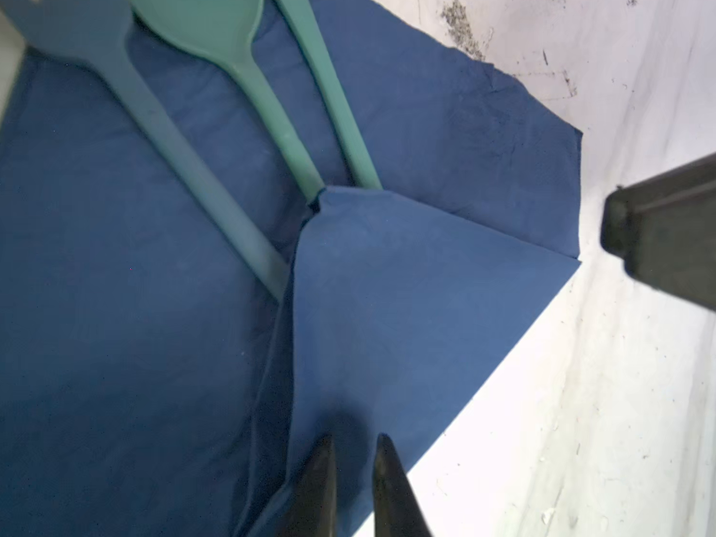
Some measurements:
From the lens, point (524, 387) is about 13.9cm away.
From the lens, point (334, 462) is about 8.7cm away.
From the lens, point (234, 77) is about 9.1cm away.
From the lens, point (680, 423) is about 18.9cm away.
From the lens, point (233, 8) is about 8.8cm away.
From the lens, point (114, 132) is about 8.1cm away.
